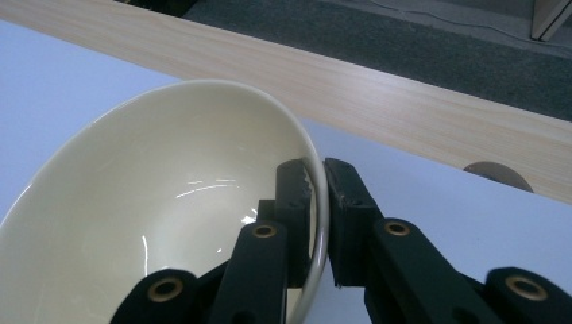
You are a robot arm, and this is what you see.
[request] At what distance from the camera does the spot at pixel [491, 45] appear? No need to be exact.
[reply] 118 cm
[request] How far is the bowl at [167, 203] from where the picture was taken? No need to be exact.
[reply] 17 cm
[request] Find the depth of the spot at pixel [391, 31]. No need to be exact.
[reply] 124 cm
